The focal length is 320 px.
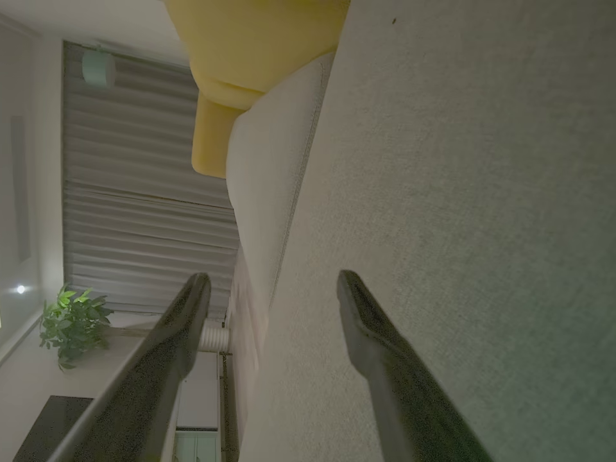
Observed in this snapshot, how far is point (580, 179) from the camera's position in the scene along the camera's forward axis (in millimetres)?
114

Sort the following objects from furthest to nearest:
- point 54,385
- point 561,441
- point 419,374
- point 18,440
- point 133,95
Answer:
point 133,95 > point 54,385 > point 18,440 > point 561,441 > point 419,374

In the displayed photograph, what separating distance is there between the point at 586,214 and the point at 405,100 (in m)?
0.132

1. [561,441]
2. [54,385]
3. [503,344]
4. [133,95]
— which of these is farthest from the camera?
[133,95]

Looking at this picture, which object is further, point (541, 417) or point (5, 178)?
point (5, 178)

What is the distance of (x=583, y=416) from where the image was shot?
0.099 m

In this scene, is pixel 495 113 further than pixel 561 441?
Yes

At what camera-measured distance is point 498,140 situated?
0.476 feet

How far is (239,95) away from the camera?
1781 millimetres

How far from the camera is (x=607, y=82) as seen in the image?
0.111 meters

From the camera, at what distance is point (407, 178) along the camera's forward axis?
19.6cm

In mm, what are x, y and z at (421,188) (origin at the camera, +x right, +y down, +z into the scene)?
(61, -23, 183)

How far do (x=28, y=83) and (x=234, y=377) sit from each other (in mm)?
3628

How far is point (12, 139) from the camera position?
109.49 inches

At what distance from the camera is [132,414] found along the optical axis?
0.054 m

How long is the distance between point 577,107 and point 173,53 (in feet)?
10.925

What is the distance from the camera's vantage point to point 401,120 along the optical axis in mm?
214

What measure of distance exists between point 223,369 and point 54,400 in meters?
1.586

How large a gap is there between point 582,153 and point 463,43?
94 millimetres

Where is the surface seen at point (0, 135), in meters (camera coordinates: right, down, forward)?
(-2.865, -0.919, 2.633)

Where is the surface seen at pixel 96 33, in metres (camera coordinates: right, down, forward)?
(-1.654, -1.564, 2.367)

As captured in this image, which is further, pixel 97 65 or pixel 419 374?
pixel 97 65

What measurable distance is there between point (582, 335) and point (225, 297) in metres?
4.447
